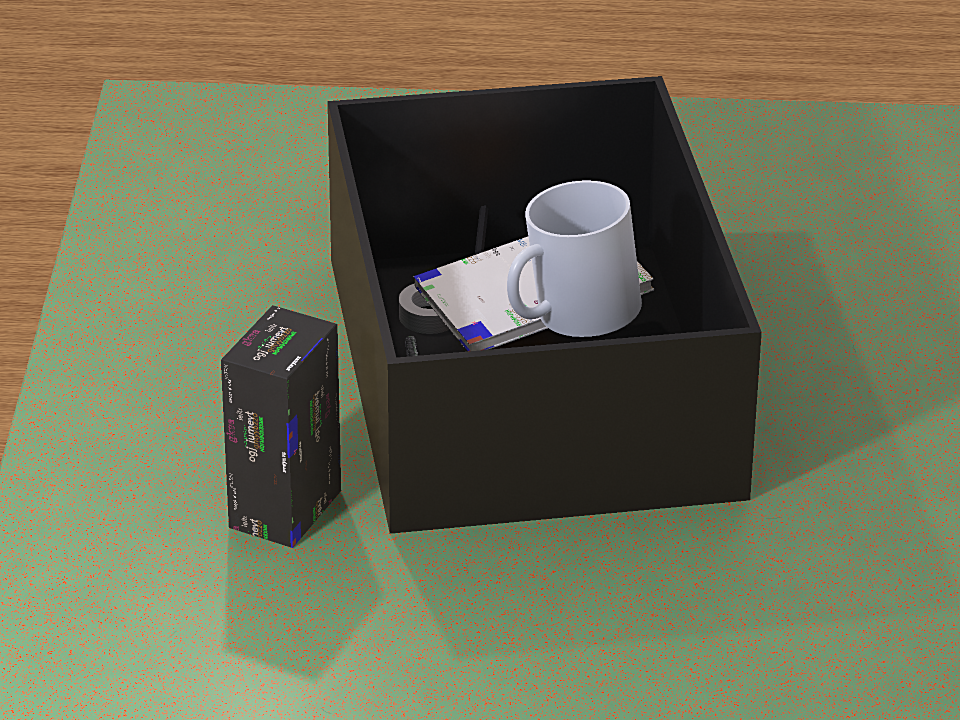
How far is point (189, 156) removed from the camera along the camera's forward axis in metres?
3.185

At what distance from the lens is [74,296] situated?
2994mm

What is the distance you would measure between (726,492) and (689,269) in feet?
0.772

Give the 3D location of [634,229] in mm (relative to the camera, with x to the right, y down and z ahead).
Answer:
(142, -120, 3064)

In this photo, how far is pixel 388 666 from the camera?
2.588m

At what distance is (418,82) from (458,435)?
193.7cm

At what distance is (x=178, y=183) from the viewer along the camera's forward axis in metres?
3.147

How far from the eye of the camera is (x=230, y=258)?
3.045 m

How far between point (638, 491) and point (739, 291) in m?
0.184

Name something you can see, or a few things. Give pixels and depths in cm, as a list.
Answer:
- mug (579, 260): 272.4 cm

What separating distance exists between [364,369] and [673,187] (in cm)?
33.2

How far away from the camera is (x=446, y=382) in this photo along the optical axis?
2.641 m

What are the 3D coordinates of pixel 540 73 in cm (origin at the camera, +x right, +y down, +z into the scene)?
(8.3, -39.2, 458.1)

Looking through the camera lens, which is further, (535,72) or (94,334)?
(535,72)

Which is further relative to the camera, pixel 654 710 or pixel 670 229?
pixel 670 229

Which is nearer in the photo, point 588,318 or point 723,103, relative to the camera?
point 588,318

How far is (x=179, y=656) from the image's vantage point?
8.517 feet

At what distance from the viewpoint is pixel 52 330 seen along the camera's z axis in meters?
2.951
